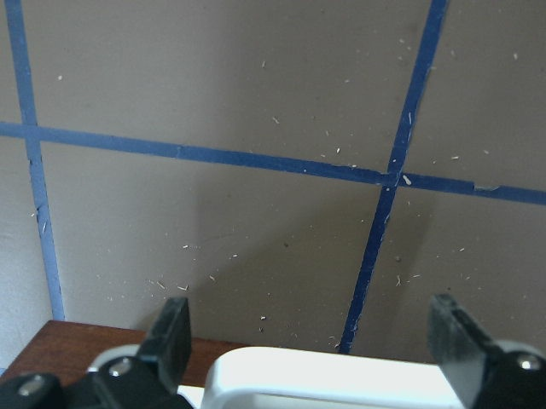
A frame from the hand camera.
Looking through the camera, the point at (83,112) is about 0.253m away.
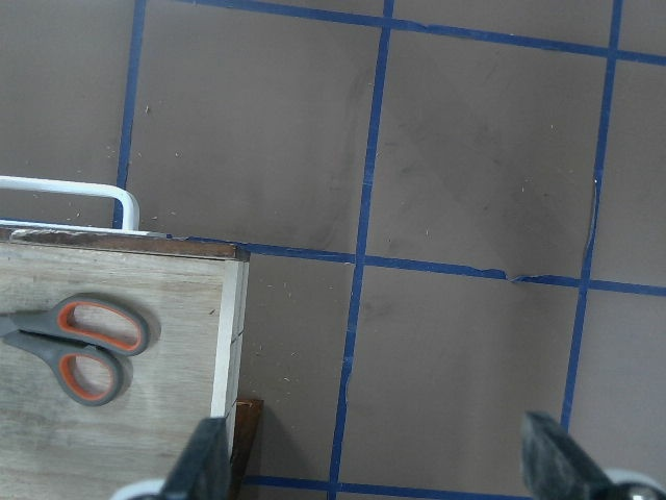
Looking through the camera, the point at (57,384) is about 0.364m away.
